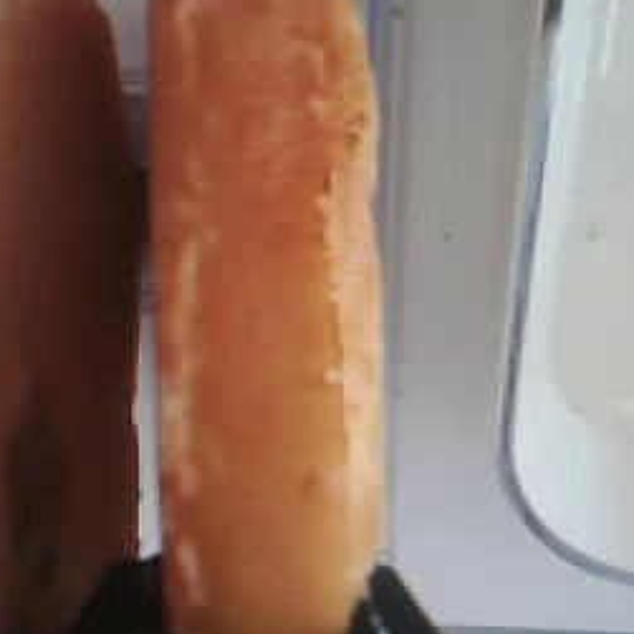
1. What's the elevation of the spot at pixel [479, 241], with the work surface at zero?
Its height is 0.0 centimeters.
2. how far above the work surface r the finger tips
The tips are 8.0 centimeters up.
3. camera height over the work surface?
It's 16.8 centimeters up.
